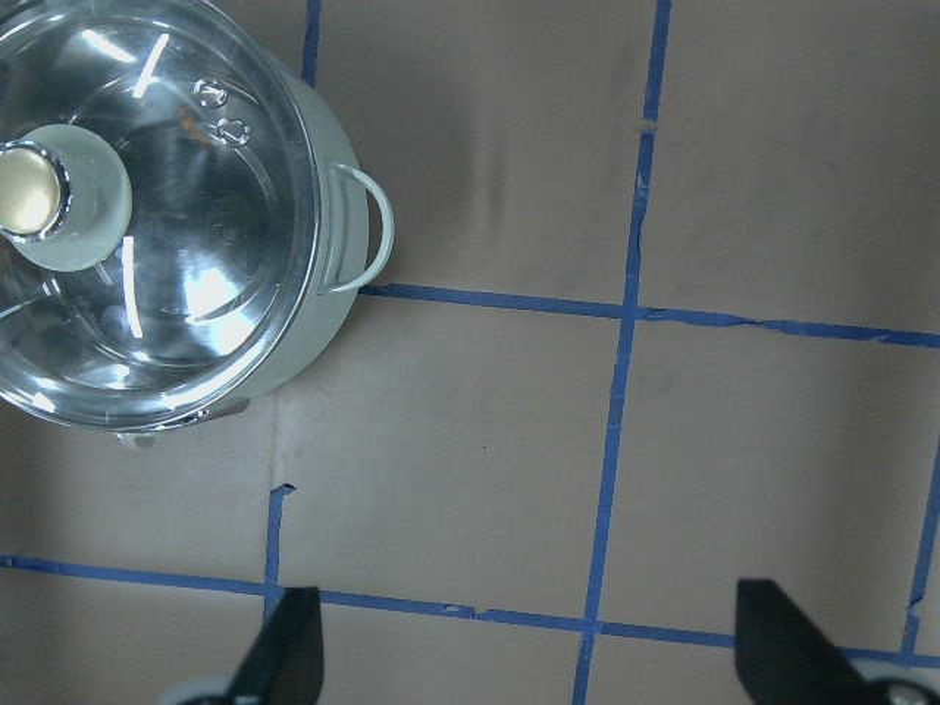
Relative to my fingertips, how far to the side is the pot seen at x=184, y=187?
A) left: 19.3 centimeters B) right: 19.3 centimeters
-> A) left: 19.3 centimeters
In the direction the gripper is pointing, how far off is the pot seen at x=184, y=187?
A) 13.3 centimeters B) 28.1 centimeters
-> B) 28.1 centimeters
Work out whether, in its camera frame, the gripper shifts up or down to point straight at the pot seen at x=184, y=187.
A) down B) up
-> B) up
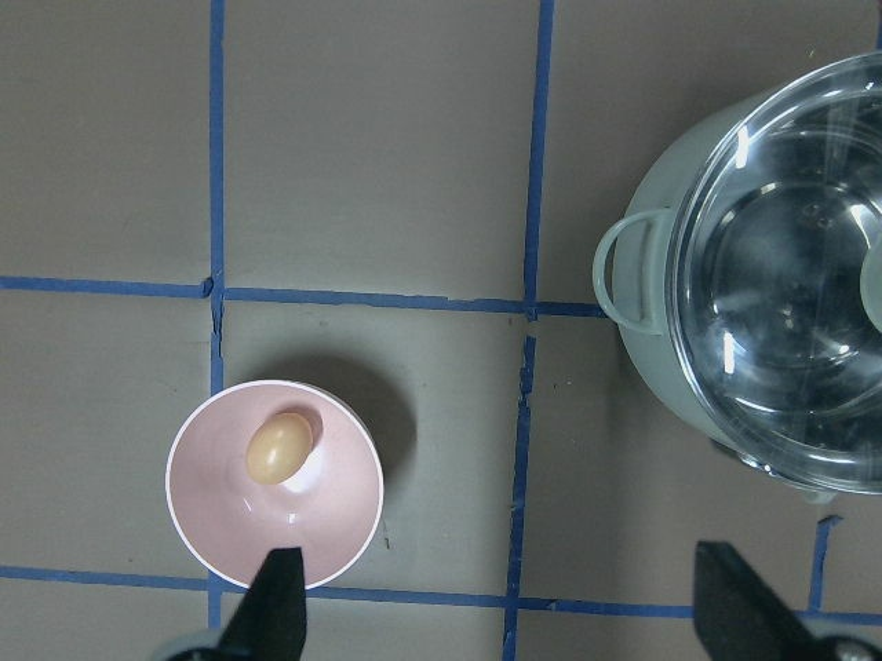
Relative to my fingertips, how far to the side is the pot seen at x=742, y=302?
A) left: 19.0 centimeters B) right: 19.0 centimeters
-> B) right: 19.0 centimeters
In the direction the gripper is pointing, how far off is the egg seen at x=280, y=446?
A) 62.0 centimeters B) 29.5 centimeters C) 130.7 centimeters
-> B) 29.5 centimeters
Work out whether, in its camera frame, the gripper shifts up or down to point straight at the pot seen at x=742, y=302.
A) down B) up
-> B) up
